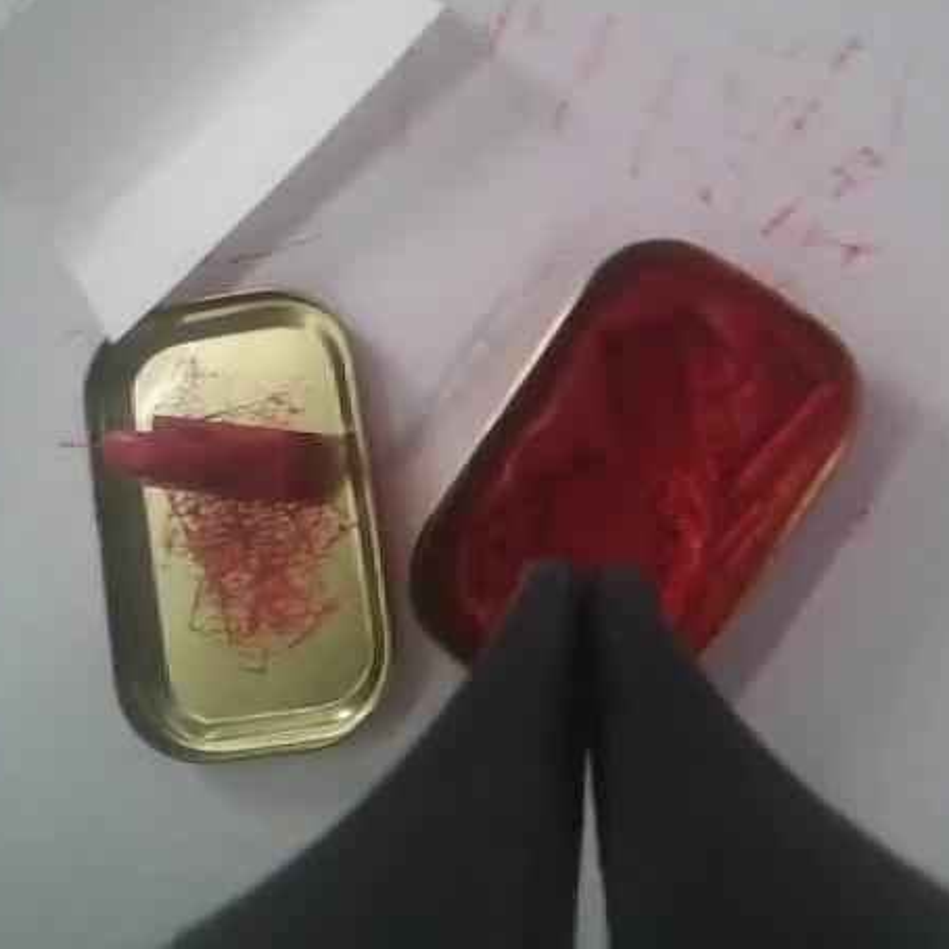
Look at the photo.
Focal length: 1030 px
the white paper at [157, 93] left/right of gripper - left
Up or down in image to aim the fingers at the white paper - up
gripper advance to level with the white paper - 0.251 m
